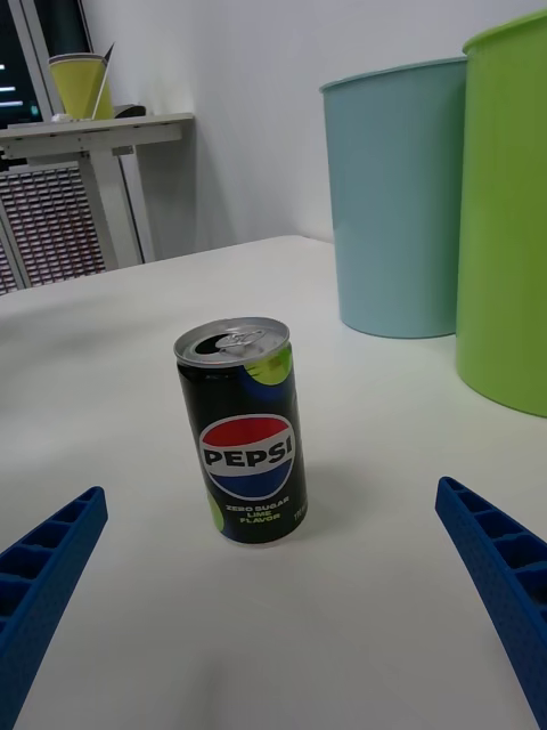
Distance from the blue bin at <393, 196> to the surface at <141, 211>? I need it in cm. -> 262.6
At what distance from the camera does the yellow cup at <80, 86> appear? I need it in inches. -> 61.5
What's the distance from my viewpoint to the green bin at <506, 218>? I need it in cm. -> 26.3
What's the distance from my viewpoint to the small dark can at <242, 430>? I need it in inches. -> 7.5
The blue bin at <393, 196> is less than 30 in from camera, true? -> Yes.
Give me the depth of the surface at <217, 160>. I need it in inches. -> 52.1
